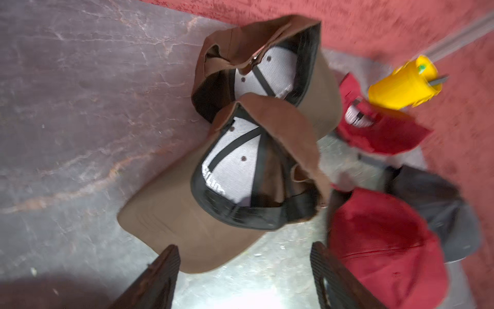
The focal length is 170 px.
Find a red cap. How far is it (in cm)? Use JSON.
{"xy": [383, 242], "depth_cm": 26.1}
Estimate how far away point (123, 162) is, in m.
0.23
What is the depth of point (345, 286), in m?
0.07
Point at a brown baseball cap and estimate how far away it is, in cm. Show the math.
Pixel: (242, 48)
Opposite edges: (198, 59), (336, 81)
Apparent size = √((336 − 198)² + (81 − 59)²) = 140 px
Physical size ≈ 20.2 cm
Depth = focal length × physical size ÷ apparent size = 170 × 20.2 ÷ 140 = 24.5 cm
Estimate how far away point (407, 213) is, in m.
0.29
